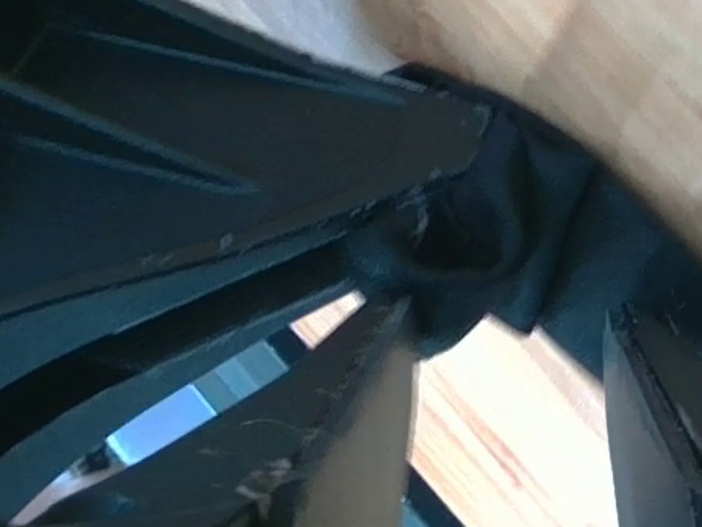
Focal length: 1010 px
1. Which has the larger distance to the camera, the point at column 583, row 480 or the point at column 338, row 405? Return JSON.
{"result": "point at column 583, row 480"}
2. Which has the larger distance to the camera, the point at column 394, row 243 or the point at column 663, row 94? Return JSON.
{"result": "point at column 394, row 243"}
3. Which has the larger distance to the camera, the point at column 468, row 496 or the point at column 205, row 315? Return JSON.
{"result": "point at column 468, row 496"}
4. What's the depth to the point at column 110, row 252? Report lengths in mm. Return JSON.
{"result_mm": 147}
